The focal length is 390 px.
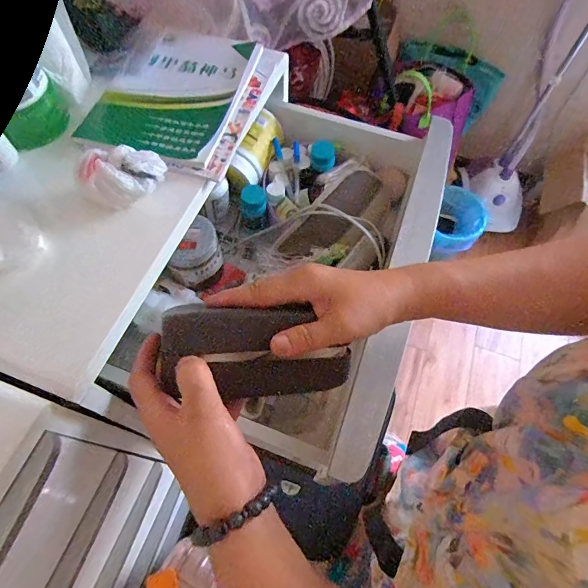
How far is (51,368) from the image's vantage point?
1.245ft

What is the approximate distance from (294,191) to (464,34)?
3.882 ft

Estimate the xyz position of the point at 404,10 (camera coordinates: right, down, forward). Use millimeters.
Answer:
(420, -1076, 1480)

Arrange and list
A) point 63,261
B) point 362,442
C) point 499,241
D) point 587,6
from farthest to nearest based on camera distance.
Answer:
1. point 499,241
2. point 587,6
3. point 63,261
4. point 362,442

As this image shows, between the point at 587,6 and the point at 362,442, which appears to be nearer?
the point at 362,442

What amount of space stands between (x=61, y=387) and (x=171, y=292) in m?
0.217

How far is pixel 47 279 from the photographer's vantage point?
0.419 metres

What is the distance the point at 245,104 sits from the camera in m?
0.559

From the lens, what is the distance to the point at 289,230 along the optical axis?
58.6cm

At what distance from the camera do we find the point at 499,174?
5.169 ft

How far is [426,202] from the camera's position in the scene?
4.464 feet

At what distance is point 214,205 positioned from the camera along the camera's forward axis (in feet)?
2.036

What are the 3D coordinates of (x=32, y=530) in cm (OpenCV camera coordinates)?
(-44.6, 40.3, 66.5)

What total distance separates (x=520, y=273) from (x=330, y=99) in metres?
1.145

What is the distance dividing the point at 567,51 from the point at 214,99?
139.0cm

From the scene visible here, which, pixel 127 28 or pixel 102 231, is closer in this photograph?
pixel 102 231

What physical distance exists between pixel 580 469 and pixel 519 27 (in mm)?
1529

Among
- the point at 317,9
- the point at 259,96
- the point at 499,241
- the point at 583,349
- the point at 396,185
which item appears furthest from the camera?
the point at 499,241

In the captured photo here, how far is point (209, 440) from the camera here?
25.6 cm

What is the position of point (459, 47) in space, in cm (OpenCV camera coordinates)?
(59.8, -89.0, 140.5)

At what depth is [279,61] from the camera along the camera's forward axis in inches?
24.27

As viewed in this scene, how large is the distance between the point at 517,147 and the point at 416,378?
1.053 metres

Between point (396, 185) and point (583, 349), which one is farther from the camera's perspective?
point (396, 185)
